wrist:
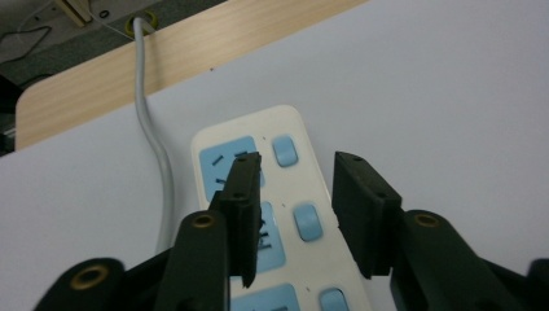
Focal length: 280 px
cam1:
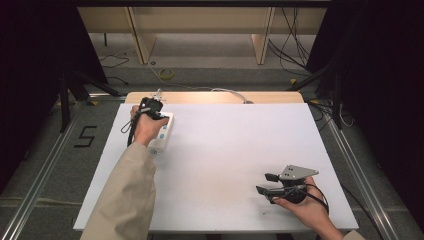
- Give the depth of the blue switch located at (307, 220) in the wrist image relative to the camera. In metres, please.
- 0.144 metres
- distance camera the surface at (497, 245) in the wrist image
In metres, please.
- 0.155 metres
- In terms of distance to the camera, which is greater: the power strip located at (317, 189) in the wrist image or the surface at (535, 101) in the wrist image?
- The surface at (535, 101) in the wrist image
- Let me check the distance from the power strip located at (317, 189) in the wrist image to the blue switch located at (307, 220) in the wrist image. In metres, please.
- 0.018 metres
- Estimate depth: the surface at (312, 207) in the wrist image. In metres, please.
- 0.147 metres
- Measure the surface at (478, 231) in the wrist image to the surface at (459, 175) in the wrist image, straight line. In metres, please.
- 0.034 metres
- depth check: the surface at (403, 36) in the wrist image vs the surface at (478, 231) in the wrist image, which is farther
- The surface at (403, 36) in the wrist image
